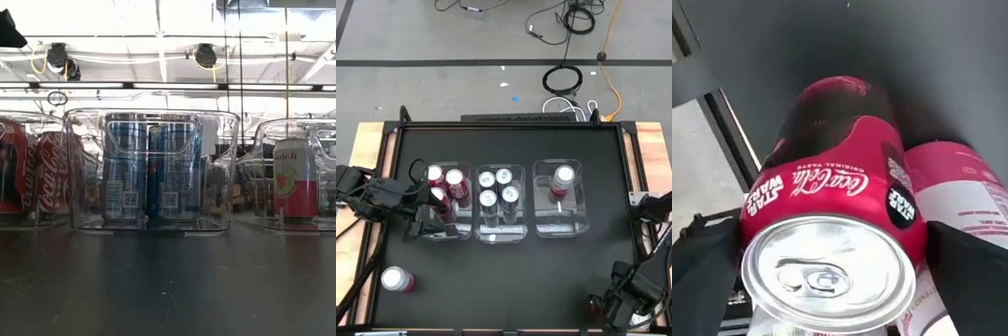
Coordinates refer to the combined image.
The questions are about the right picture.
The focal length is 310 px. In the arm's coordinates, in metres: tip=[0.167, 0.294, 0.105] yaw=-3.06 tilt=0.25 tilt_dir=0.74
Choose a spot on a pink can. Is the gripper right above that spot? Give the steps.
Pink can: pixel (983, 217)
Going straight down, the gripper lands at: (834, 229)
Error right in the image ≈ 0.056 m
Error up in the image ≈ -0.004 m
Image right, in the arm's axes = (cos(yaw), sin(yaw)) = (cos(-3.06), sin(-3.06)) = (-0.997, -0.082)
Image up, in the arm's axes = (-sin(yaw), cos(yaw)) = (0.082, -0.997)
Move = error right * image right + error up * image up = 0.056 * (-0.997, -0.082) + (-0.004) * (0.082, -0.997) = (-0.056, -0.001) m
Target = tip + move = (0.167, 0.294) + (-0.056, -0.001) = (0.111, 0.293) m
Distance to move = sqrt((-0.056)^2 + (-0.001)^2) = 0.056 m
Lined up (within 0.02 m)? 0.056 >= 0.02, so no
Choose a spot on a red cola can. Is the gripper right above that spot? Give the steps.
Red cola can: pixel (827, 222)
Going straight down, the gripper lands at: (834, 229)
Error right in the image ≈ 0.000 m
Error up in the image ≈ 0.018 m
Image right, in the arm's axes = (cos(yaw), sin(yaw)) = (cos(-3.06), sin(-3.06)) = (-0.997, -0.082)
Image up, in the arm's axes = (-sin(yaw), cos(yaw)) = (0.082, -0.997)
Move = error right * image right + error up * image up = 0.000 * (-0.997, -0.082) + 0.018 * (0.082, -0.997) = (0.001, -0.018) m
Target = tip + move = (0.167, 0.294) + (0.001, -0.018) = (0.168, 0.276) m
Distance to move = sqrt(0.001^2 + (-0.018)^2) = 0.018 m
Lined up (within 0.02 m)? 0.018 < 0.02, so yes
